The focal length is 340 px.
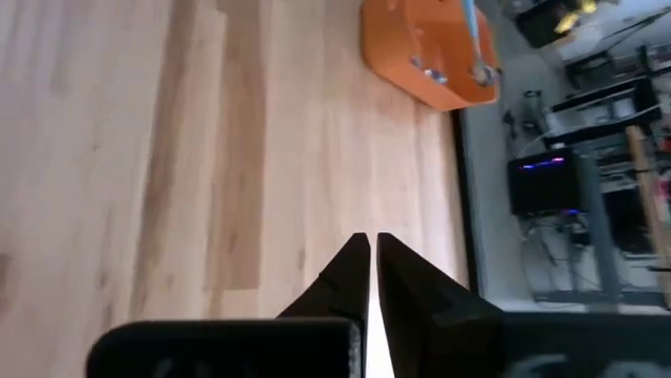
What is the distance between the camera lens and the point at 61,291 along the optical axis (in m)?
0.184

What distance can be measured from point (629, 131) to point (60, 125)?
127.15 inches

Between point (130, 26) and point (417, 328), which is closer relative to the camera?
point (417, 328)

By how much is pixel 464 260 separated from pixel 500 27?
3.702 m

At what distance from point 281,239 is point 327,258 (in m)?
0.052

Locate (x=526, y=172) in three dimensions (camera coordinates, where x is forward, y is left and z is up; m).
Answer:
(2.714, -1.482, 0.134)

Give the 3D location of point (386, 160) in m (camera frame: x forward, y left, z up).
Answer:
(0.401, -0.052, 0.034)

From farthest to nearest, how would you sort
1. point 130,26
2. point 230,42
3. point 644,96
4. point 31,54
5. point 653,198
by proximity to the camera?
point 644,96
point 653,198
point 230,42
point 130,26
point 31,54

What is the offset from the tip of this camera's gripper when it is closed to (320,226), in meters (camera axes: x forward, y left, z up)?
(0.206, 0.030, -0.015)

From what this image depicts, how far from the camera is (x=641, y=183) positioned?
2.394 metres

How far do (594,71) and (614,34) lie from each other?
50.1 cm

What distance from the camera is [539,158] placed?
268.0 centimetres

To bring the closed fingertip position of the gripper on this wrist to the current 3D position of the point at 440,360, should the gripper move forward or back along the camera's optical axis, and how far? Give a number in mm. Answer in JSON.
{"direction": "back", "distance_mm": 55}

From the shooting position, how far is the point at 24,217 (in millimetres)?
180

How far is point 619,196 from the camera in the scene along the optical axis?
2659 millimetres

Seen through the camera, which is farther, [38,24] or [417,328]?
[38,24]

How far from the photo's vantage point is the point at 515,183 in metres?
2.763

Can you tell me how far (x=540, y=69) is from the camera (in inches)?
161.13

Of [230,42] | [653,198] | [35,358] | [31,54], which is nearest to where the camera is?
[35,358]

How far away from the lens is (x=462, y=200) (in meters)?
0.498

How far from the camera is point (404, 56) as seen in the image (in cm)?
37.2

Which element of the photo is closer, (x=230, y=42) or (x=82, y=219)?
(x=82, y=219)

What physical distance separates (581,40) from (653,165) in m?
2.944

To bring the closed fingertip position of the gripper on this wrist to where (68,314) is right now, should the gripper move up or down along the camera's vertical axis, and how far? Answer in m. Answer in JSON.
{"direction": "down", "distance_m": 0.050}

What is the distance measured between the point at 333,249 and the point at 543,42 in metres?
4.662

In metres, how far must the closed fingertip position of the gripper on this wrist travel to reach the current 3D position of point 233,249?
0.174

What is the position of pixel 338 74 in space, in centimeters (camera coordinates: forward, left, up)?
(37.2, 0.4, 12.6)
